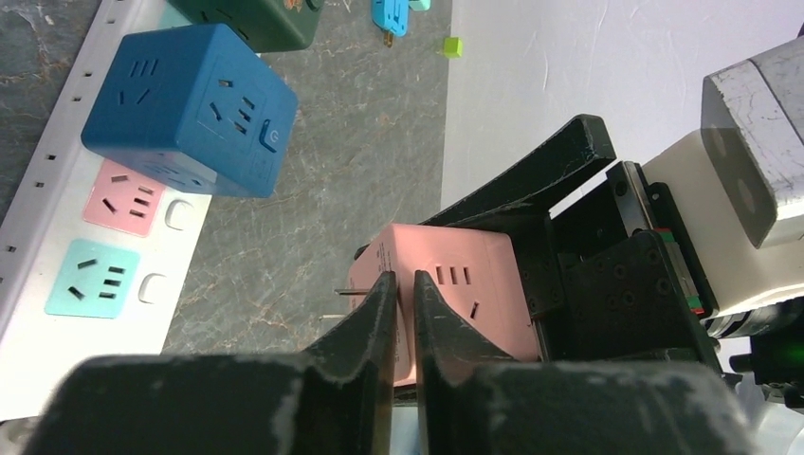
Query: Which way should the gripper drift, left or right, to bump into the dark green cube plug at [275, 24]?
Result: Left
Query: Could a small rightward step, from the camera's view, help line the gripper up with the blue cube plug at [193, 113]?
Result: No
